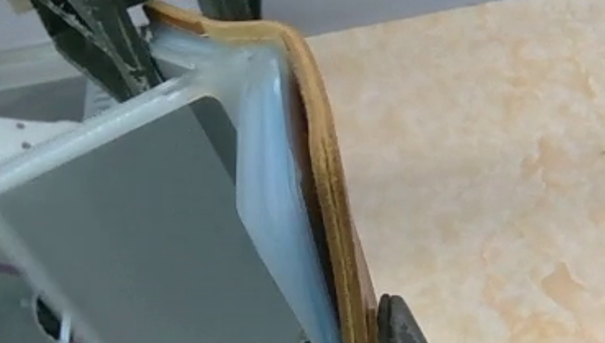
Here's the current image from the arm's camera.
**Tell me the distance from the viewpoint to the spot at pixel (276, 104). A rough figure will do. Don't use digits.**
twelve centimetres

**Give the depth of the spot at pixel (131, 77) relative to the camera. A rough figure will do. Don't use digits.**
twenty centimetres

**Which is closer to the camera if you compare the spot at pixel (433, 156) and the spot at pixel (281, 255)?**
the spot at pixel (281, 255)

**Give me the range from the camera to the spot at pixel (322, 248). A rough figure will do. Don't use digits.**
eleven centimetres

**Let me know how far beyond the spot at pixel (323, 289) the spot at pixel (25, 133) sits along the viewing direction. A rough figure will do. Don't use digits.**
thirty-five centimetres

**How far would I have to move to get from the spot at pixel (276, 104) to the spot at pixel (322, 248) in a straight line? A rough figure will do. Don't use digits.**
three centimetres

